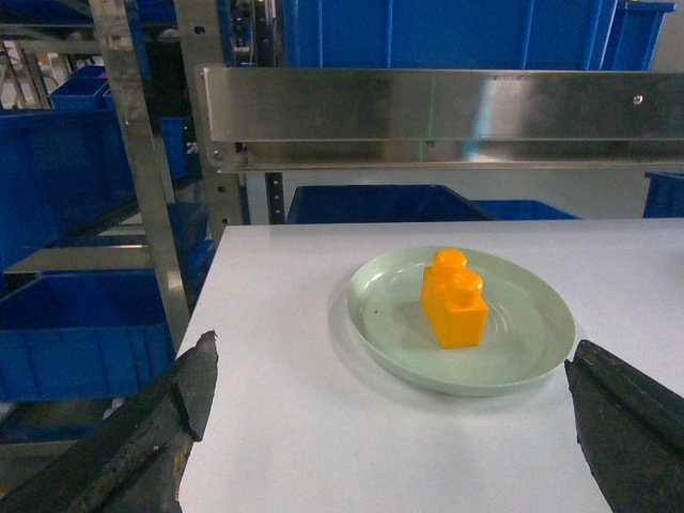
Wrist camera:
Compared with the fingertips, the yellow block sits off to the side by 7 centimeters to the right.
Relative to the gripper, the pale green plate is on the right.
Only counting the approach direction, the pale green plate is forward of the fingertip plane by 17 centimeters.
